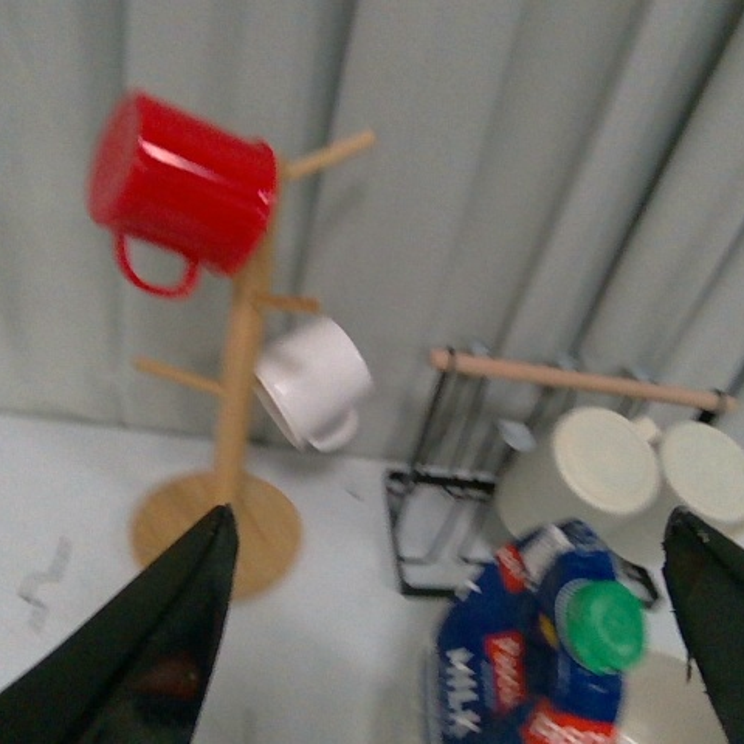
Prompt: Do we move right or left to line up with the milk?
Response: right

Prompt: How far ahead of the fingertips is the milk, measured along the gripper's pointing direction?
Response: 77 millimeters

